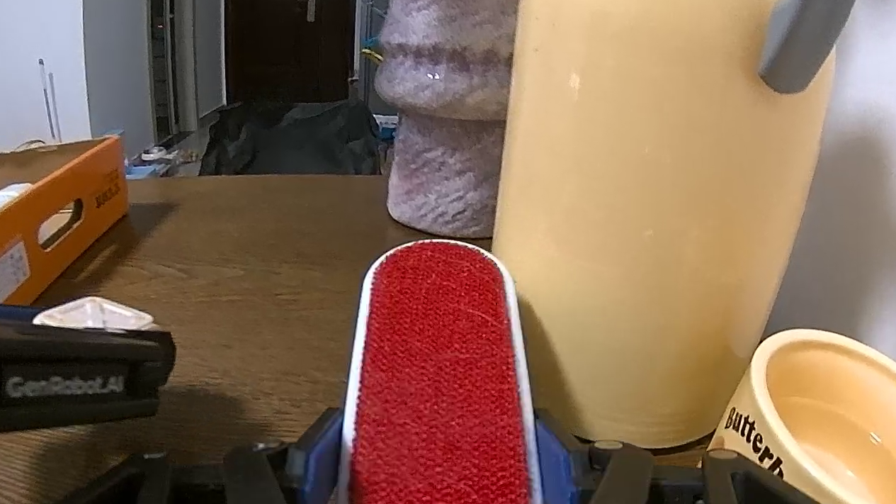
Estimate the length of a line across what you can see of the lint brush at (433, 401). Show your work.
Physical size ≈ 4.8 cm
Endpoints: (344, 400), (532, 403)
Size in pixels = √((532 - 344)² + (403 - 400)²) = 188 px
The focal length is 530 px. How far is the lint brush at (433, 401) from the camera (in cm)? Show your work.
Distance = focal length · physical size / size in pixels = 530 · 4.8 / 188 = 13.5 cm
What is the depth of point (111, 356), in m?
0.11
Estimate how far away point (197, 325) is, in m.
0.28
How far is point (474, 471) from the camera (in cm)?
11.8
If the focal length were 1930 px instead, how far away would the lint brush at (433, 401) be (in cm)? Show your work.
Distance = focal length · physical size / size in pixels = 1930 · 4.8 / 188 = 49.3 cm
